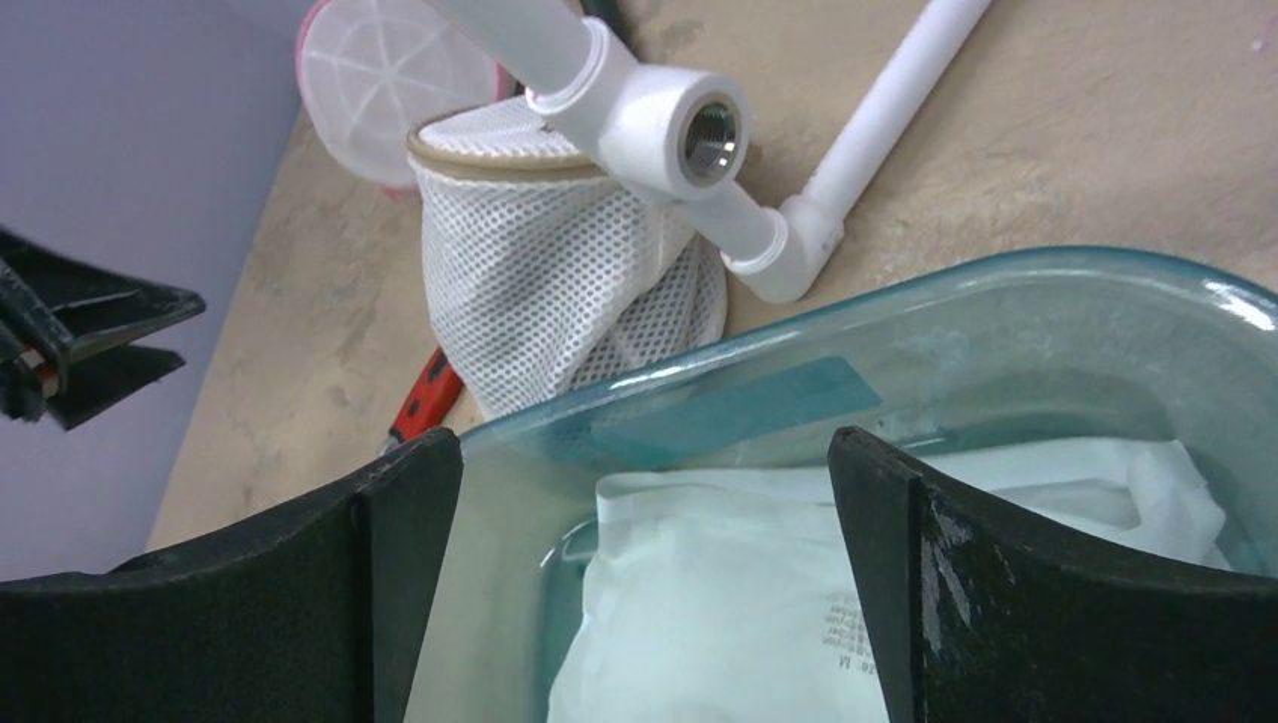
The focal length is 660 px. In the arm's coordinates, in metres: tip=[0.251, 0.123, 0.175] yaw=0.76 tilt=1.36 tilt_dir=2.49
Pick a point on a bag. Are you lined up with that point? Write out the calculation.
Bag: pixel (520, 256)
Where the gripper would land if lowered straight down: (876, 537)
Gap right in the image ≈ -0.109 m
Gap up in the image ≈ 0.120 m
Image right, in the arm's axes = (cos(yaw), sin(yaw)) = (cos(0.76), sin(0.76)) = (0.725, 0.689)
Image up, in the arm's axes = (-sin(yaw), cos(yaw)) = (-0.689, 0.725)
Move = gap right × image right + gap up × image up = -0.109 × (0.725, 0.689) + 0.120 × (-0.689, 0.725) = (-0.162, 0.012) m
Target = tip + move = (0.251, 0.123) + (-0.162, 0.012) = (0.089, 0.135) m
Length of the move = √((-0.162)² + 0.012²) = 0.162 m
Lined up (within 0.02 m)? 0.162 ≥ 0.02, so no
